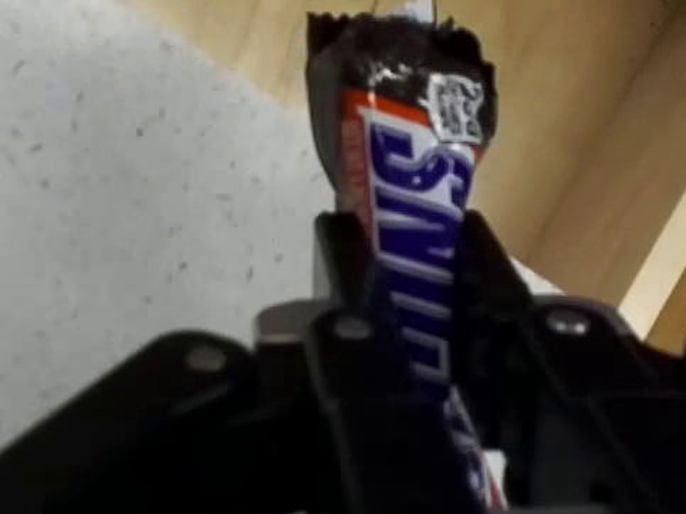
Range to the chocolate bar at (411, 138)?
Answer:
160 mm.
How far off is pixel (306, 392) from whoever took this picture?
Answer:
126 mm.
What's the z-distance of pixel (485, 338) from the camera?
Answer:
143 mm.
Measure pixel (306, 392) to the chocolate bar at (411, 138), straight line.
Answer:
50 mm.
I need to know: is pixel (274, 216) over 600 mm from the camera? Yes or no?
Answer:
No.
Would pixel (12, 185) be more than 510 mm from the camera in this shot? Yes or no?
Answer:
No.
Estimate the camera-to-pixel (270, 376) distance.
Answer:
129 mm.
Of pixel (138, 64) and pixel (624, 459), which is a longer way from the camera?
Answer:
Pixel (138, 64).
